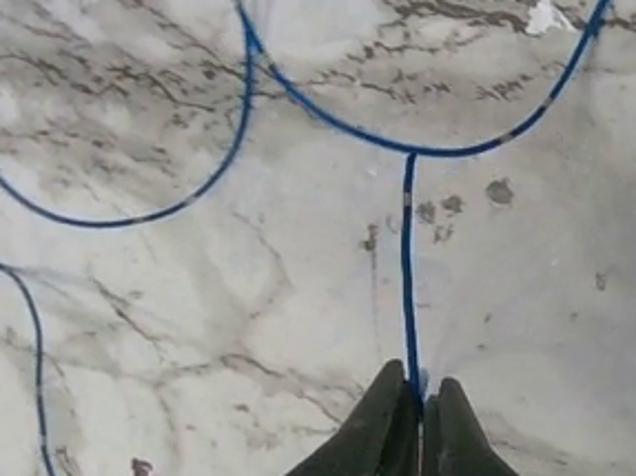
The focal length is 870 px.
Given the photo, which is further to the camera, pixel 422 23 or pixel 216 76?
pixel 216 76

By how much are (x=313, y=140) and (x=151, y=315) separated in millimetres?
80

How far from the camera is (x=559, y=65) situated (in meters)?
0.170

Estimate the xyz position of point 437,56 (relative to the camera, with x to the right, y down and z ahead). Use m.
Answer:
(0.026, -0.038, 0.185)

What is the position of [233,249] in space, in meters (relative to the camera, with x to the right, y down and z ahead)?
(-0.021, 0.003, 0.231)

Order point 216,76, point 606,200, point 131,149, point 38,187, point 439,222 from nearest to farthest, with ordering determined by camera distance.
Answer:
point 606,200, point 439,222, point 216,76, point 131,149, point 38,187

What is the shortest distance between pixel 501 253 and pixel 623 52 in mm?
51

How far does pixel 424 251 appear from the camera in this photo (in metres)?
0.200

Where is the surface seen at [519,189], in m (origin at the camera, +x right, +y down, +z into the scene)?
(0.043, -0.010, 0.182)

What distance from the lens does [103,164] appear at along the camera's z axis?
0.248m

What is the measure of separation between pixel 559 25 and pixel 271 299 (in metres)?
0.103

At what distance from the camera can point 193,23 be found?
0.217m

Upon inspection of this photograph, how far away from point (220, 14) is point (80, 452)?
156mm

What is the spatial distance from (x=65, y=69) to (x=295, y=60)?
0.240ft

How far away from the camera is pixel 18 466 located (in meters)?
0.315

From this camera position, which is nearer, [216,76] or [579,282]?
[579,282]

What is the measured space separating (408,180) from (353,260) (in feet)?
0.087

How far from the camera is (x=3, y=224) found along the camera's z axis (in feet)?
0.915

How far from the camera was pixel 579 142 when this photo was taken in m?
0.172

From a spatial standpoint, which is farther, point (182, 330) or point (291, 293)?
point (182, 330)

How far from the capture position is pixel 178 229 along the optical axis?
24.0cm

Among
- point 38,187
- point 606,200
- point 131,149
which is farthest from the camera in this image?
point 38,187

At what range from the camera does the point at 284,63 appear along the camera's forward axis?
20.6 centimetres
